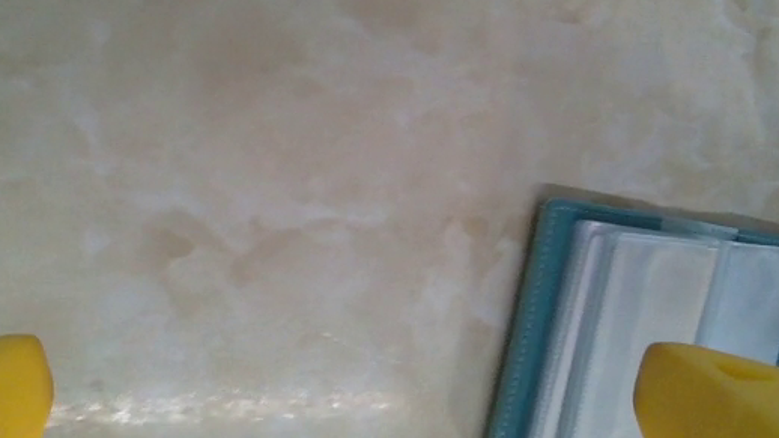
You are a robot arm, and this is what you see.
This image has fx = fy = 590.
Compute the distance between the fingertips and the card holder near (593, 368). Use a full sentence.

The card holder near (593, 368) is located 14.8cm from the end effector's fingertips.

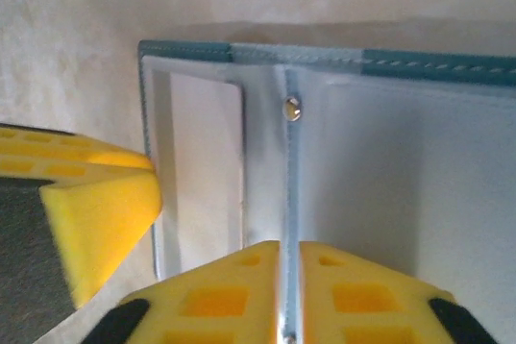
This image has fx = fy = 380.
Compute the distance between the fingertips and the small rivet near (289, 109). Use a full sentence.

The small rivet near (289, 109) is located 3.7cm from the end effector's fingertips.

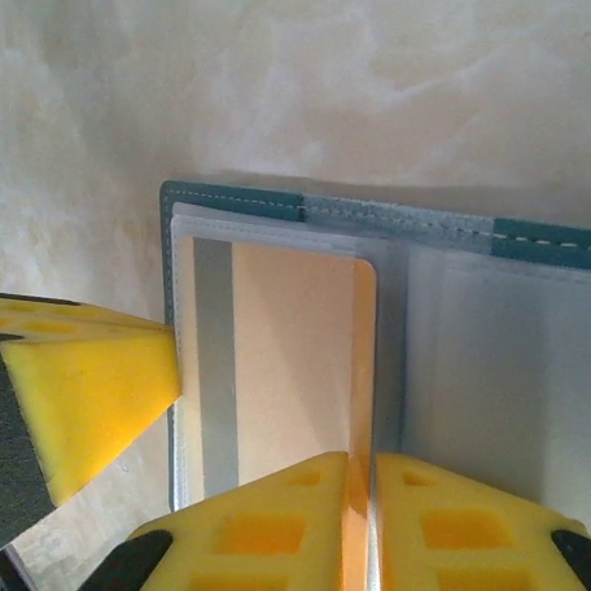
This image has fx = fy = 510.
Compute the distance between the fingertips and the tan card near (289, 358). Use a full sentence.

The tan card near (289, 358) is located 2.7cm from the end effector's fingertips.

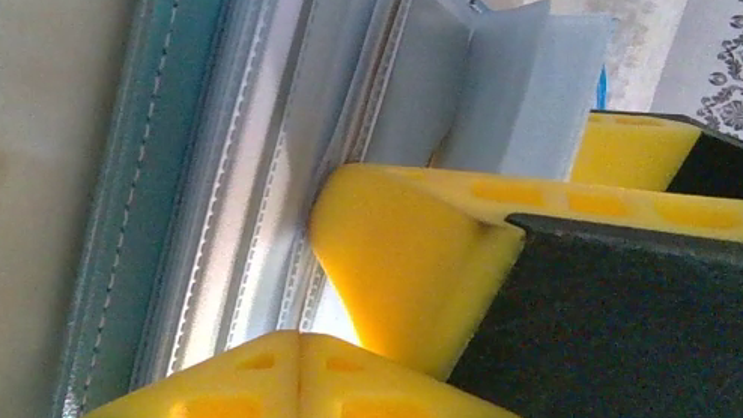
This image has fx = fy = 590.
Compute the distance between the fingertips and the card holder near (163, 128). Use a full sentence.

The card holder near (163, 128) is located 4.4cm from the end effector's fingertips.

